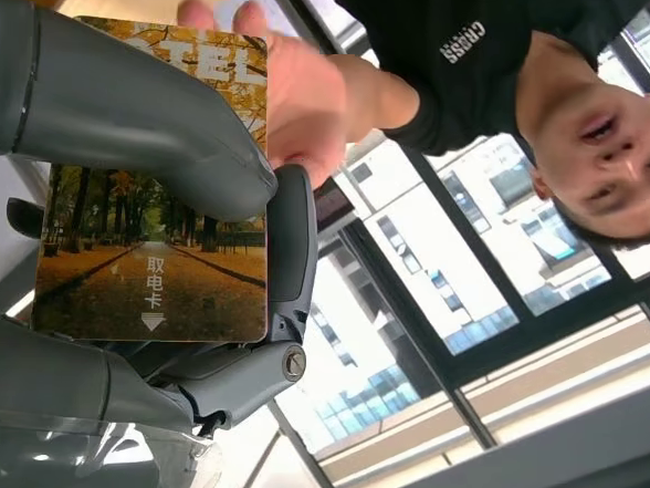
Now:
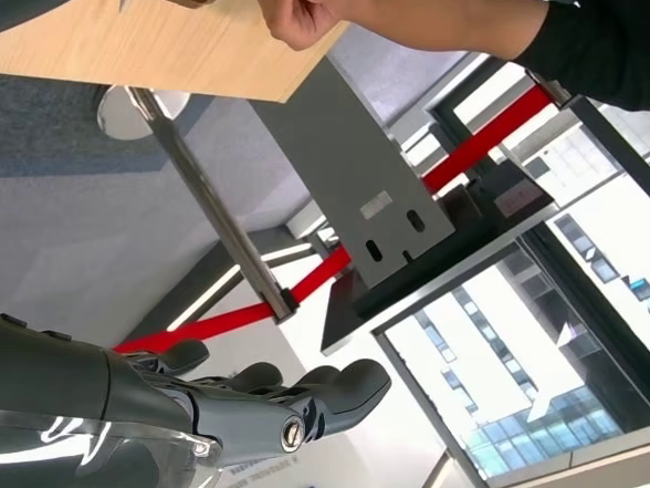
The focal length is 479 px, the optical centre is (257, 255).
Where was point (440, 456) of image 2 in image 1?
[273, 435]
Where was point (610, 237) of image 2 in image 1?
[416, 235]
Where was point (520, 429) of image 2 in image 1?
[344, 405]
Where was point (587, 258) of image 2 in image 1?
[399, 253]
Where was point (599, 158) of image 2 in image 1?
[407, 169]
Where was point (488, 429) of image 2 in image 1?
[318, 408]
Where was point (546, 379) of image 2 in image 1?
[365, 359]
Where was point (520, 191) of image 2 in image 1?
[333, 199]
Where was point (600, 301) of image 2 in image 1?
[403, 291]
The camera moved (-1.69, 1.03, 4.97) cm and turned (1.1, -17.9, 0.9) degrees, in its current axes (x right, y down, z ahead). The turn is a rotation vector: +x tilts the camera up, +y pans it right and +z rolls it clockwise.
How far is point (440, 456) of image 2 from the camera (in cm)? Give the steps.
Same point in image 1: (273, 435)
Lens distortion: small
Without the rotation = (273, 435) rotated by (-1.1, 17.9, -0.9) degrees = (434, 456)
Disparity in x = 434 - 440 = -6 px, too small to triangulate
Depth by eye ≈ 347.4 cm
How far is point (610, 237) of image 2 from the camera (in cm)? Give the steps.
Same point in image 1: (416, 235)
Lens distortion: small
Without the rotation = (416, 235) rotated by (-1.1, 17.9, -0.9) degrees = (608, 237)
Disparity in x = 608 - 610 = -2 px, too small to triangulate
Depth by eye ≈ 287.0 cm
